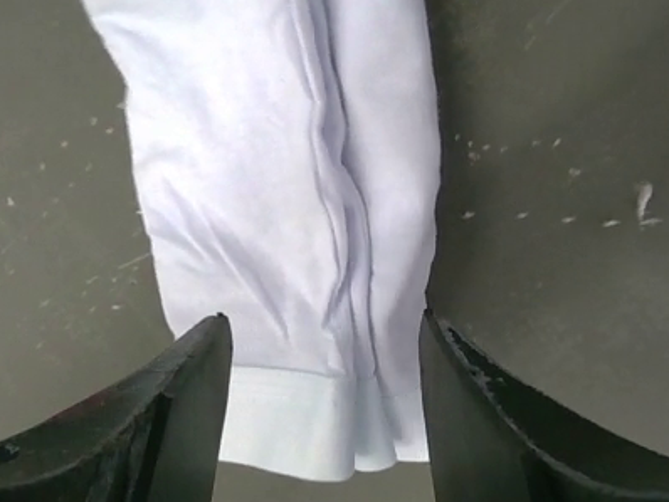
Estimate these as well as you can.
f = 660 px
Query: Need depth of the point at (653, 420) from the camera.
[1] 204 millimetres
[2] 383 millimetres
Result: [1]
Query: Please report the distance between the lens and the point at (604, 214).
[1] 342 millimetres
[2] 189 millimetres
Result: [2]
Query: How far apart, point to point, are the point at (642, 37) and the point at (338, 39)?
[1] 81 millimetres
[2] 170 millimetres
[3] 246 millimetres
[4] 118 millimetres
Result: [1]
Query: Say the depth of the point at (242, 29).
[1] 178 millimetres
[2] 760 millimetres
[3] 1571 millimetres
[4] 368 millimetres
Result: [1]
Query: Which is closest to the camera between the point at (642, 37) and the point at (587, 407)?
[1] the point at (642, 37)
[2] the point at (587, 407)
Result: [1]
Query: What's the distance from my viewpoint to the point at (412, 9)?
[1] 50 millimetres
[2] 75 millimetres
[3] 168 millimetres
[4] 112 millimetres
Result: [3]
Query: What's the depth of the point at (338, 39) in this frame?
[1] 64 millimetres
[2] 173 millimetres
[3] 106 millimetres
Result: [2]
